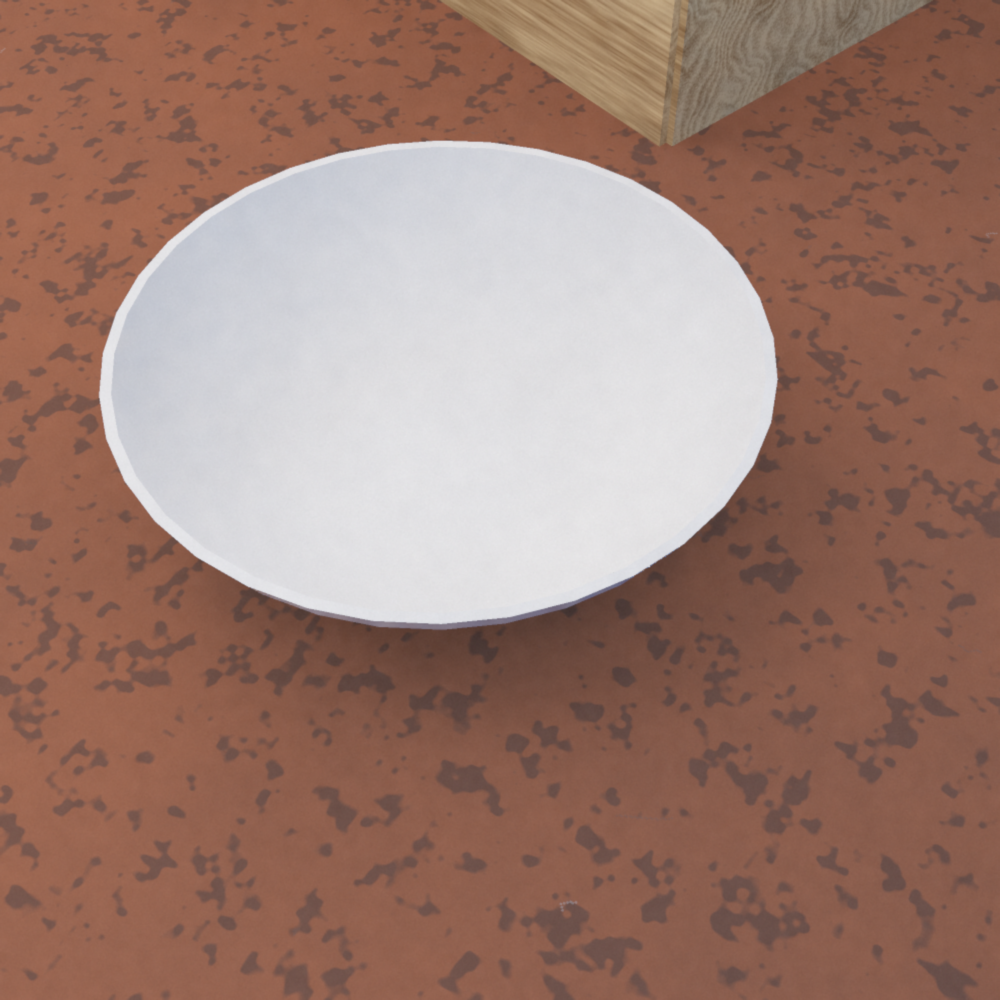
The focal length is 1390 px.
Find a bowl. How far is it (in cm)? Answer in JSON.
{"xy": [438, 383], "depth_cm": 42.1}
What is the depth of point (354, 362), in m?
0.427
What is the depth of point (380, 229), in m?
0.438
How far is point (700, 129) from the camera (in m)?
0.507
